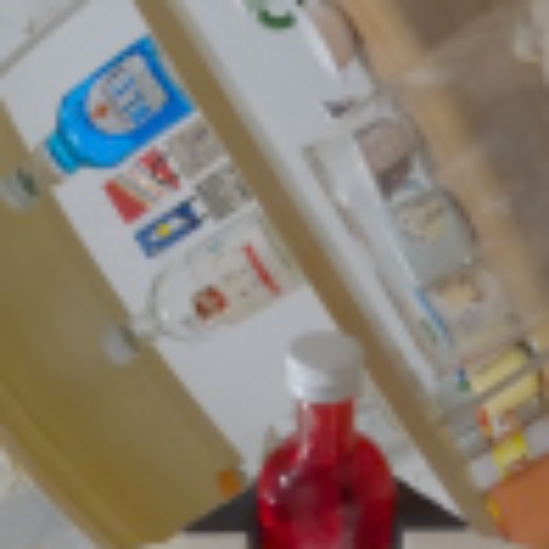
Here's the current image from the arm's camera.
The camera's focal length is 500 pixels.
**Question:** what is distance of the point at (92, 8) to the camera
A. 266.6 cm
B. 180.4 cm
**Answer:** B.

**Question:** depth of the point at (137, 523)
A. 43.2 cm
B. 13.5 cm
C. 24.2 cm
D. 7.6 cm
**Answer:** C.

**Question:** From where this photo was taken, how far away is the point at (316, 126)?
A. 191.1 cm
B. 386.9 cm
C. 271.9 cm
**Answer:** A.

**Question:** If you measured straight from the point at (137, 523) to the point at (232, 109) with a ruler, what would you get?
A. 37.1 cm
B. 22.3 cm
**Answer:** B.

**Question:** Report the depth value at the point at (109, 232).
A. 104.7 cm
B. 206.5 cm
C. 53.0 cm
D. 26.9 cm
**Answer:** B.

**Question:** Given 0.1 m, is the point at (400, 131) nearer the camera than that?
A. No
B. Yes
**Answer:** B.

